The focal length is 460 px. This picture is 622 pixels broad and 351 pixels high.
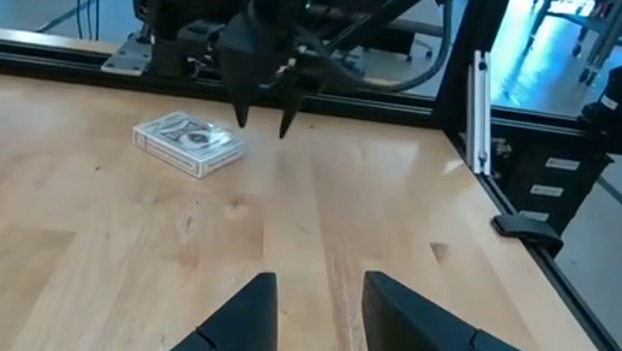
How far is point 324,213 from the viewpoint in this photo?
405 millimetres

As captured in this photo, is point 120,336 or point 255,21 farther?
point 255,21

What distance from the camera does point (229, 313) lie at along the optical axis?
0.261 ft

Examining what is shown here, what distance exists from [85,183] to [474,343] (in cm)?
37.8

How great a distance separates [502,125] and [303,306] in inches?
17.09

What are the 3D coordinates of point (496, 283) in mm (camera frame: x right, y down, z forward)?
(144, 85, 364)

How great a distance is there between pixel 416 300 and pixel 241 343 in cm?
3.7

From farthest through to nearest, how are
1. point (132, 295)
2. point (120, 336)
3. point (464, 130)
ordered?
1. point (464, 130)
2. point (132, 295)
3. point (120, 336)

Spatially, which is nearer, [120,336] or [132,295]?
[120,336]

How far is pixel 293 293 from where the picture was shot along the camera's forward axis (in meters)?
0.312

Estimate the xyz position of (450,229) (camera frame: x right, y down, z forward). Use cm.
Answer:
(12.4, 4.9, 41.9)

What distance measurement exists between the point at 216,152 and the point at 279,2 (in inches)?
5.63

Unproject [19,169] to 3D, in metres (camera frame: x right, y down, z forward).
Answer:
(-0.254, -0.006, 0.378)

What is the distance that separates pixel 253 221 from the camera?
37.6cm

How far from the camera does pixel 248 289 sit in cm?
9.3

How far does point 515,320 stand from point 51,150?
16.37 inches

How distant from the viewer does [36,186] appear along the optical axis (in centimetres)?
36.1

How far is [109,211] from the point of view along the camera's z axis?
352 millimetres

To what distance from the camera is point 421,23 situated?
0.834m

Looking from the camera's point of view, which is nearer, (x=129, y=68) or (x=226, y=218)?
(x=226, y=218)

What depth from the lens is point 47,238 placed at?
0.311 m

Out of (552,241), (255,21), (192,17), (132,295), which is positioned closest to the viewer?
(132,295)

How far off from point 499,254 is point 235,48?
0.280 meters
